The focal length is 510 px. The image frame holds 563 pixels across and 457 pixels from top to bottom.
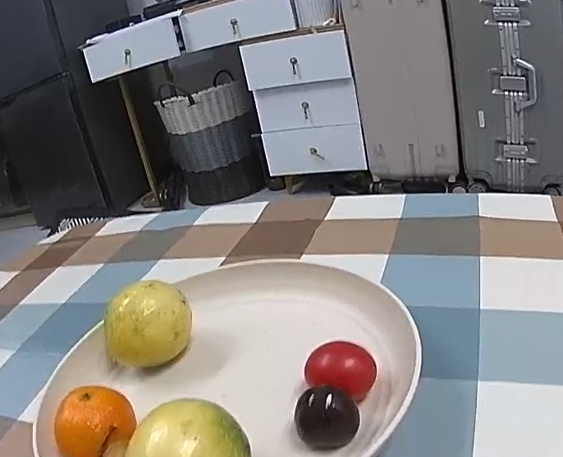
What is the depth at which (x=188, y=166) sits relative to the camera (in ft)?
8.52

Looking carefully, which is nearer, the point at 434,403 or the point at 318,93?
the point at 434,403

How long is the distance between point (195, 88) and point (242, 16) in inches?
23.45

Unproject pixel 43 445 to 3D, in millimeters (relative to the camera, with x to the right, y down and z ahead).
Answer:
(-142, 119, 250)

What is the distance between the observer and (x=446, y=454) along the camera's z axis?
0.23m

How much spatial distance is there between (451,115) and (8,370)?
6.739 feet

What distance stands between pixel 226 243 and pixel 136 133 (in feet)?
7.83

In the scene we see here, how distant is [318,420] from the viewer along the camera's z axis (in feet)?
0.78

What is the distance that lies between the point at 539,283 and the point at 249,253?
0.27 meters

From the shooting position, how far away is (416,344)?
0.26 metres

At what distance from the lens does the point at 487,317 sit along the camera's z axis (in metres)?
0.33

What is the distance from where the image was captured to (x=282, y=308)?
37.2cm

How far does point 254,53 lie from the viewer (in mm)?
2271

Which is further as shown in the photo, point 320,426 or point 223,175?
point 223,175

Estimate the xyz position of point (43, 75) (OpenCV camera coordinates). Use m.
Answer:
(-1.306, -0.930, 2.538)

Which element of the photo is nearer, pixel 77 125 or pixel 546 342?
pixel 546 342

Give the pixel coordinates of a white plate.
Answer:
[398, 315]

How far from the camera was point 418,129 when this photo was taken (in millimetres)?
2169
